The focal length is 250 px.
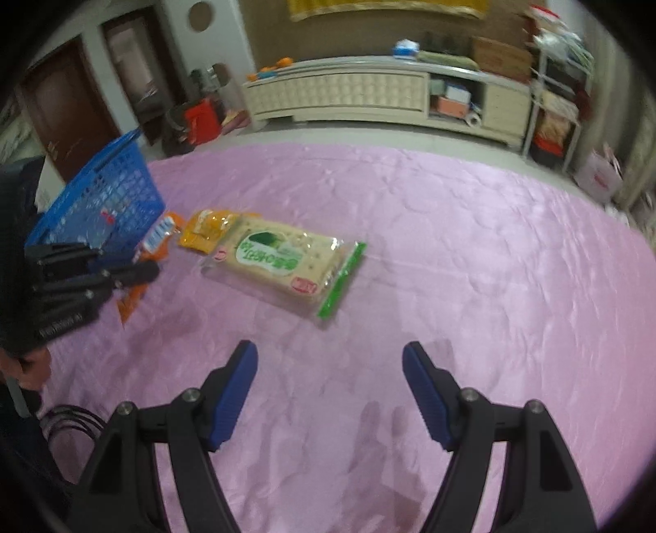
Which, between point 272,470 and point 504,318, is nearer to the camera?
point 272,470

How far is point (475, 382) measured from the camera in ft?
0.410

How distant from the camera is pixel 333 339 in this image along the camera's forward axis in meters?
0.157

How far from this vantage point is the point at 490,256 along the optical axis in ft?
0.547

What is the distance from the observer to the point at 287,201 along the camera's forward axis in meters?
0.231

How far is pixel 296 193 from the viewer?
0.235 meters

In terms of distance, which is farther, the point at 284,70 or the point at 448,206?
the point at 284,70

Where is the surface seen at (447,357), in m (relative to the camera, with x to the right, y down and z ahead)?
(0.073, 0.048, 0.137)

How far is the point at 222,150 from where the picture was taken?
0.326m

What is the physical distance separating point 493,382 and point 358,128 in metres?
1.253

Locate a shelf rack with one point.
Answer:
(557, 99)

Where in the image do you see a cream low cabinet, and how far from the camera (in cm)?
(369, 94), 99.9 cm

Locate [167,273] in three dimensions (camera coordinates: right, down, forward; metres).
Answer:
(-0.158, -0.006, 0.211)

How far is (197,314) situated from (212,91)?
189.2cm

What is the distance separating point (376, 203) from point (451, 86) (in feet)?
3.800

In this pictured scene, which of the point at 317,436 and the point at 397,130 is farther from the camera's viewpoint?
the point at 397,130

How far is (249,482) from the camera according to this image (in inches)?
4.47

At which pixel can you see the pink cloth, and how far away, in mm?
[471, 254], 171 mm

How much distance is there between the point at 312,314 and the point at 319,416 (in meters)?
0.067

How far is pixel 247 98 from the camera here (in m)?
1.144
